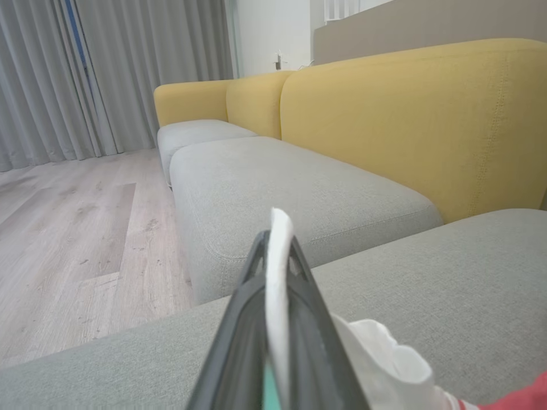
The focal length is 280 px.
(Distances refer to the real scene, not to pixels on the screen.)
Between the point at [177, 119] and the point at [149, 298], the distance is 1927 millimeters.
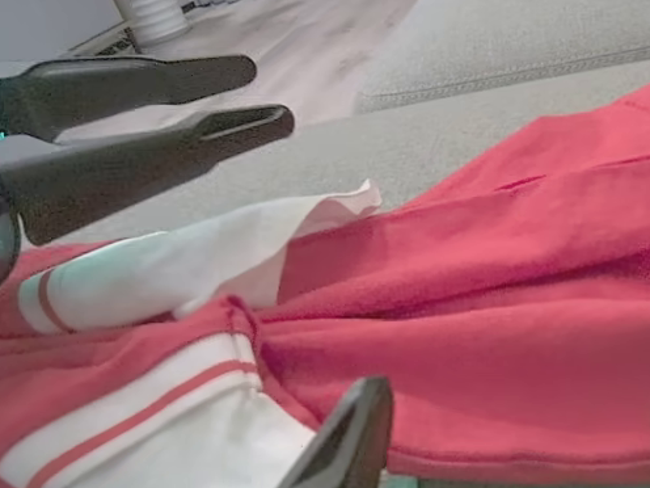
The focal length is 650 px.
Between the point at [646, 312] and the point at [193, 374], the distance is 113 millimeters.
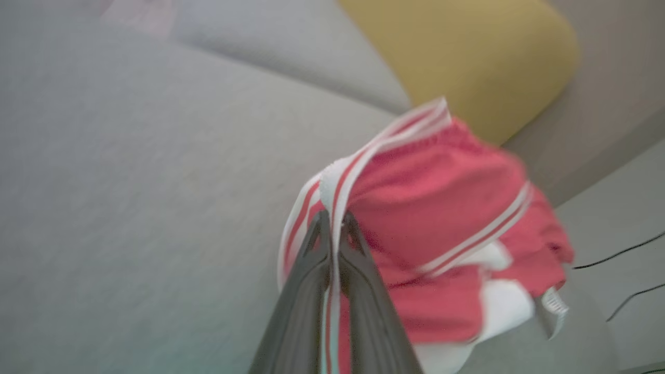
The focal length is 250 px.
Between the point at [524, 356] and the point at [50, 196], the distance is 411 millimeters.
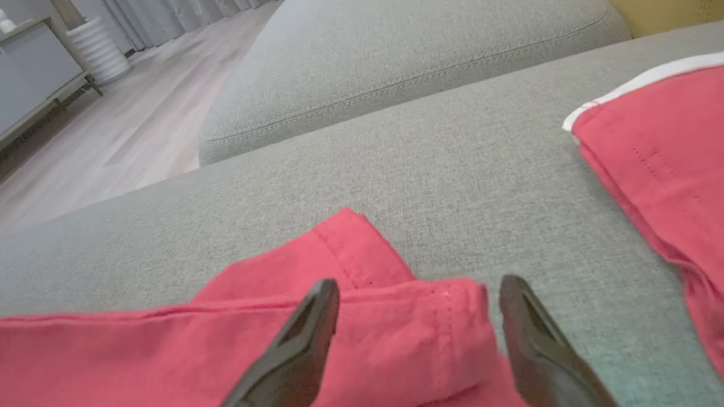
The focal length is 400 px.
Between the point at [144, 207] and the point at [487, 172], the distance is 250 millimeters.
